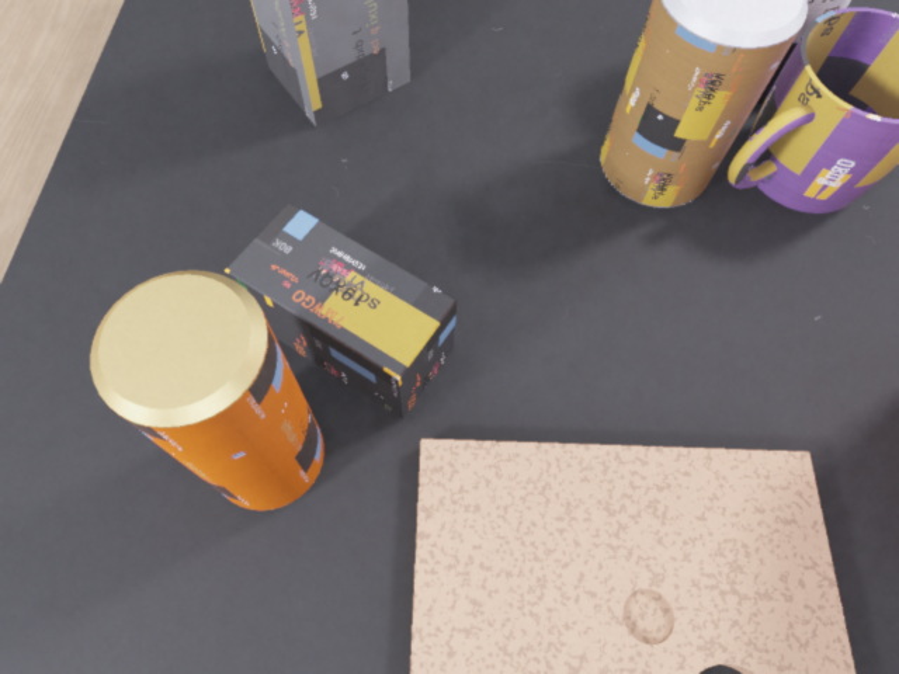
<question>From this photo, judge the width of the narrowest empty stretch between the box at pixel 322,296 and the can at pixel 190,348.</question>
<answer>0.024 m.</answer>
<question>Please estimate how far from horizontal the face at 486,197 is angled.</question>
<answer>0 degrees.</answer>
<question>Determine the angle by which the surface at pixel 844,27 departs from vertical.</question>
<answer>0 degrees.</answer>
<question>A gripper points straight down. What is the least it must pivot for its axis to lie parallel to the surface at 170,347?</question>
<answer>90 degrees.</answer>
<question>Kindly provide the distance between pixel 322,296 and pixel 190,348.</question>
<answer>0.103 m.</answer>
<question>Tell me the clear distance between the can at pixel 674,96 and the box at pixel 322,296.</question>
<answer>0.140 m.</answer>
